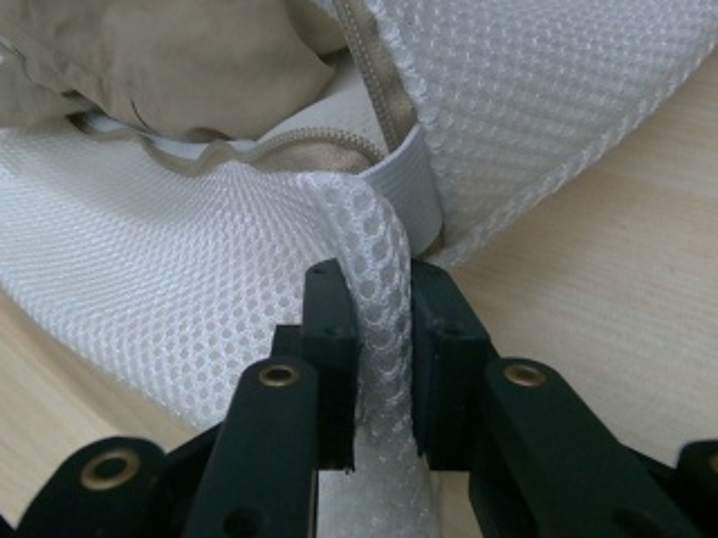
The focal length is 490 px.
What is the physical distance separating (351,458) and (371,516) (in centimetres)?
1.6

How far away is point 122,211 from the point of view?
7.48 inches

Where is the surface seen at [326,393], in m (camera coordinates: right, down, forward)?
(-0.005, 0.020, 0.077)

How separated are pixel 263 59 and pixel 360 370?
132mm

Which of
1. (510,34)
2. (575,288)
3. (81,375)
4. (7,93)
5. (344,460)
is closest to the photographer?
(344,460)

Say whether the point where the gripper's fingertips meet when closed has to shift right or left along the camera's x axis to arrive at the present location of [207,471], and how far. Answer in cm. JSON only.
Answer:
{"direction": "left", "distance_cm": 1.8}

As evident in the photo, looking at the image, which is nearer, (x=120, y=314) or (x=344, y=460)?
(x=344, y=460)

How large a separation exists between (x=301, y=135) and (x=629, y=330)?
12.0cm

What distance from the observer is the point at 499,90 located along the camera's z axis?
121 mm

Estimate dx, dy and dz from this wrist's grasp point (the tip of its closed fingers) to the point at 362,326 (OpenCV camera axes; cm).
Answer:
(-0.1, 0.4, -2.4)

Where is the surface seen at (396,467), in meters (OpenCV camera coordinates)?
(0.006, 0.035, 0.087)

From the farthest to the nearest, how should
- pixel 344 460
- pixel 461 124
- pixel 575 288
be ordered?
pixel 575 288, pixel 461 124, pixel 344 460

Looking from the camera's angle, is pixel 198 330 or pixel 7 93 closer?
pixel 198 330

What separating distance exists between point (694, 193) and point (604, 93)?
1.74 inches

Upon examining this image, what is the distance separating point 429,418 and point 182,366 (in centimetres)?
7.7

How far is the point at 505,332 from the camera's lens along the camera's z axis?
0.142 meters

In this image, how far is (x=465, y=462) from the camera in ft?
0.253

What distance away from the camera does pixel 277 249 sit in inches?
5.85

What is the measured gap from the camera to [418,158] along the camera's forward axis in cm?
9.8

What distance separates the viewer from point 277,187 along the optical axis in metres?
0.171

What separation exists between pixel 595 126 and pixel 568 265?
0.130 feet

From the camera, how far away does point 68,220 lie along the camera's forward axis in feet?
0.636

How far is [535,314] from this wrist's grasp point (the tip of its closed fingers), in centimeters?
5.7

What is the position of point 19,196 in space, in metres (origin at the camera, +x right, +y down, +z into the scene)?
(-0.153, -0.033, 0.210)

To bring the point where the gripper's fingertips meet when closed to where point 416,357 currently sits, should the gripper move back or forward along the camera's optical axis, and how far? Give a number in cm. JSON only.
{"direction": "back", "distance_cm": 2.7}

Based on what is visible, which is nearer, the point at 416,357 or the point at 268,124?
the point at 416,357

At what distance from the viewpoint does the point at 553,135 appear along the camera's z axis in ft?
0.436
